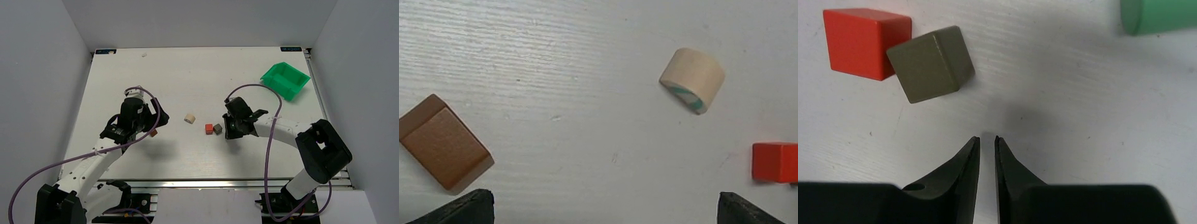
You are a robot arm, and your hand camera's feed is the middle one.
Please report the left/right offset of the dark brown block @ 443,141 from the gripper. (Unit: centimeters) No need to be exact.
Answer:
That's 9 cm to the left.
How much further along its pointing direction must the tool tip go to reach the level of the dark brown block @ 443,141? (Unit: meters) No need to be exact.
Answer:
Still 0.06 m.
